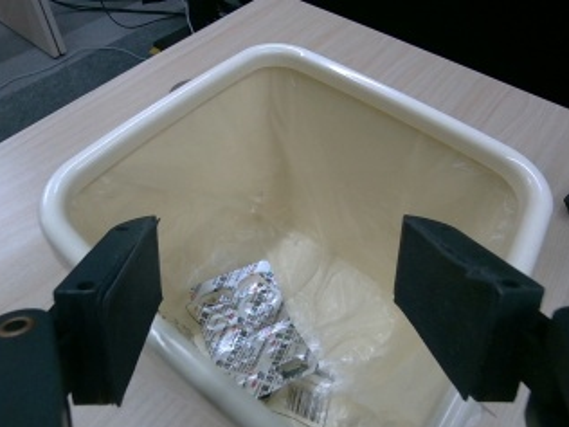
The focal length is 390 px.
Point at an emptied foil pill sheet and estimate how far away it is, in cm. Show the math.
Location: (256, 346)
Edge pixels: (222, 275), (277, 388)
Size in the image = √((277 - 222)² + (388 - 275)²) = 126 px
Actual size ≈ 8.3 cm
Distance = focal length × actual size / size in the image = 390 × 8.3 / 126 = 25.7 cm
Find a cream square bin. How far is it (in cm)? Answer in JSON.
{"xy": [279, 161], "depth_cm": 26.0}
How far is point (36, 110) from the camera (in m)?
1.371
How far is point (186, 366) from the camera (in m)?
0.111
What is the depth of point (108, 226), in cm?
17.3
